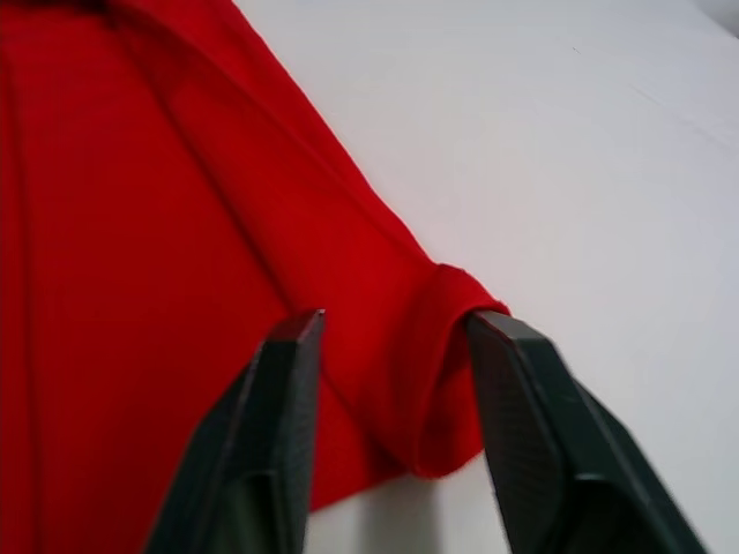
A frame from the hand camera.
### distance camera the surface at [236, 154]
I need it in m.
About 0.170 metres

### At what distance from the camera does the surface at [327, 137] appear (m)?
About 0.187 metres

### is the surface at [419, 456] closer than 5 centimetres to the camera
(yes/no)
No

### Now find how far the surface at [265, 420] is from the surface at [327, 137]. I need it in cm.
About 14.6 centimetres

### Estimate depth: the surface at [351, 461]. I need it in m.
About 0.101 metres

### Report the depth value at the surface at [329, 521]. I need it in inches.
About 3.7 inches

